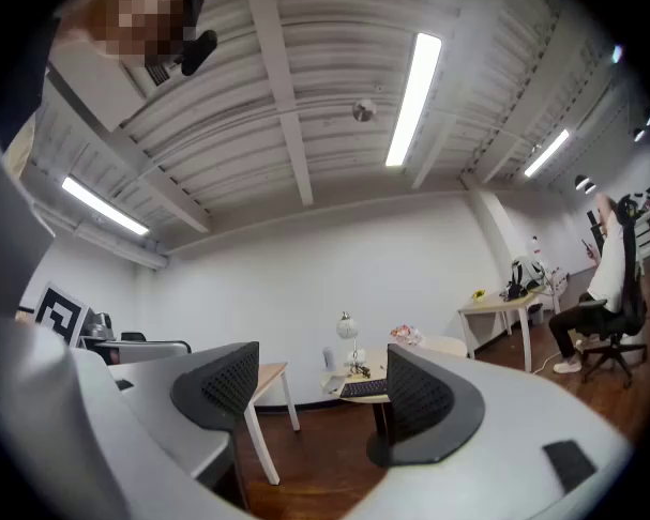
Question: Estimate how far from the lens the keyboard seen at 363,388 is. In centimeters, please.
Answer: 63.0 centimeters

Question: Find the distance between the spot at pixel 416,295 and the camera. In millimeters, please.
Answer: 1841 millimeters

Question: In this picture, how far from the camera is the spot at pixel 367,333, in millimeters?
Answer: 1760 millimeters

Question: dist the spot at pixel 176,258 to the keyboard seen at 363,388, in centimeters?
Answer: 318.6 centimeters

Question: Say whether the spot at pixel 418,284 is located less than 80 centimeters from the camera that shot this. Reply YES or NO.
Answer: NO

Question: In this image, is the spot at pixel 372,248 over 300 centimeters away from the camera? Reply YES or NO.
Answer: NO

